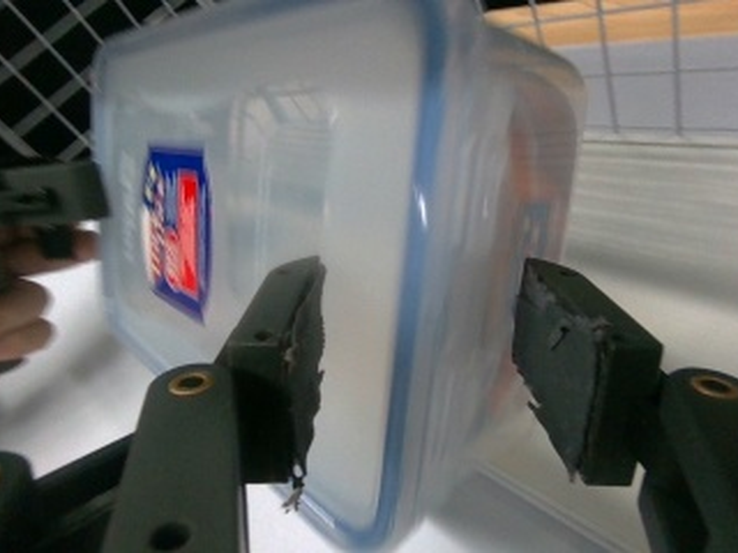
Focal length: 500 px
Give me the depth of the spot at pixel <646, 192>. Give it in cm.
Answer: 19.5cm
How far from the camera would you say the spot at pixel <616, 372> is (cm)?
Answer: 7.2cm
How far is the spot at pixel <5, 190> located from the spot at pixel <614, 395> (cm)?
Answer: 23.7cm
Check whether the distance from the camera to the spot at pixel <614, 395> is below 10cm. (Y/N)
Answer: Y
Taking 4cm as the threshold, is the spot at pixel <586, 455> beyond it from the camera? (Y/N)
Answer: Y
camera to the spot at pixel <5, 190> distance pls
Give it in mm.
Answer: 208mm
